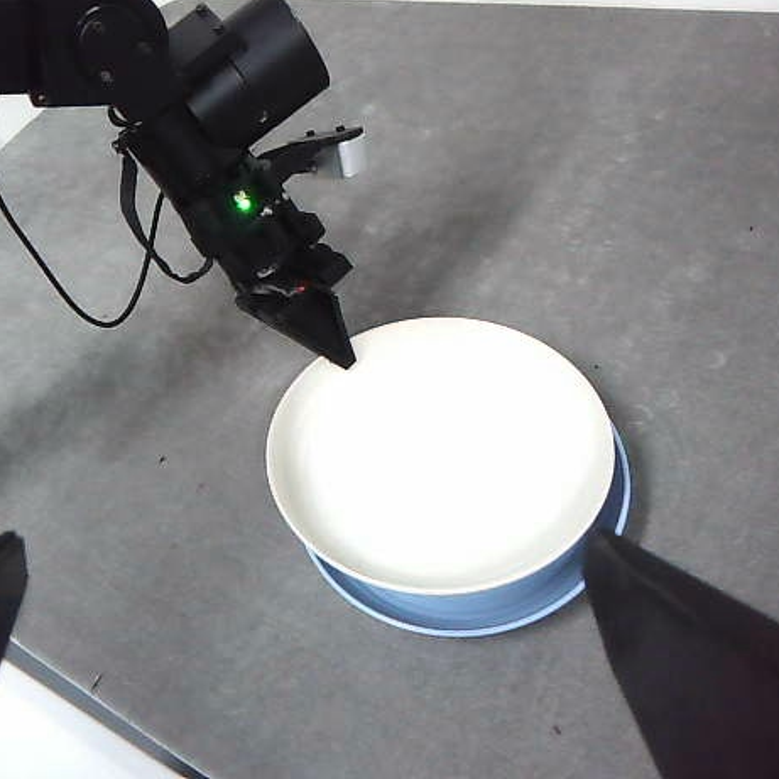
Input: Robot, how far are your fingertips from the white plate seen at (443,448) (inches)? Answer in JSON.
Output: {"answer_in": 14.4}
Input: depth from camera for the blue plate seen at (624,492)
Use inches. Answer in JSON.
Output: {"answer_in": 17.5}
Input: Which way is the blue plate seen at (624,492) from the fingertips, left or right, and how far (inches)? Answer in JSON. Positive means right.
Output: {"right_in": 7.3}
